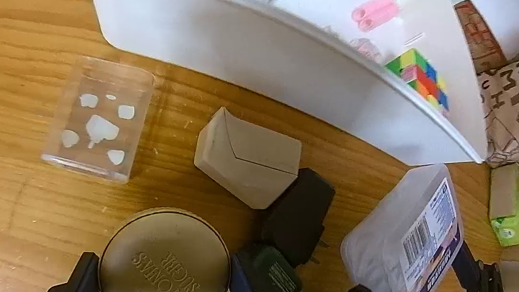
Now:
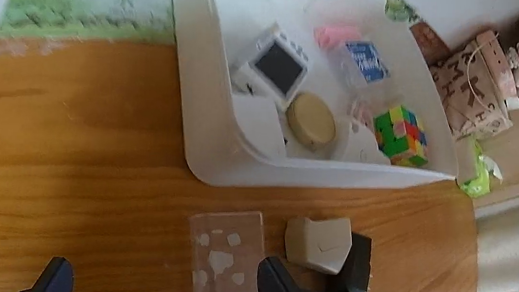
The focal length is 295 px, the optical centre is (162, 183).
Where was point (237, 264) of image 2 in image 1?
[120, 140]
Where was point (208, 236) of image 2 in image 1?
[96, 99]
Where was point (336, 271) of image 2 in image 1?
[263, 205]
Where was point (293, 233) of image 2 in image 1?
[205, 127]
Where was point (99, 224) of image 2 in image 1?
[2, 65]
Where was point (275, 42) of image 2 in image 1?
out of view
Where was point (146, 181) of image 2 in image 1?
[58, 37]
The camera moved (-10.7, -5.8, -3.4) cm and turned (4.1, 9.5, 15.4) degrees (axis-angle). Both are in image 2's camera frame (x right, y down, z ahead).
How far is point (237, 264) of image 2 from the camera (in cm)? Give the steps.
Match in image 1: (120, 140)
Lens distortion: small
Without the rotation = (120, 140) rotated by (-4.1, -9.5, -15.4) degrees = (62, 180)
Shift in x = 62 - 237 = -175 px
Pixels from centre = 62 - 162 = -100 px
Depth = (focal length * move right - pixels from centre * move ahead) / shift = (295 * (-10.7) - (-100) * (-3.4)) / (-175) = (-3156.5 - 340) / (-175) = -3496.5 / (-175) = 20.0 cm
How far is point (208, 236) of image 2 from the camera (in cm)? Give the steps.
Match in image 1: (96, 99)
Lens distortion: small
Without the rotation = (96, 99) rotated by (-4.1, -9.5, -15.4) degrees = (26, 145)
Shift in x = 26 - 208 = -182 px
Pixels from centre = 26 - 162 = -136 px
Depth = (focal length * move right - pixels from centre * move ahead) / shift = (295 * (-10.7) - (-136) * (-3.4)) / (-182) = (-3156.5 - 462.4) / (-182) = -3618.9 / (-182) = 19.9 cm
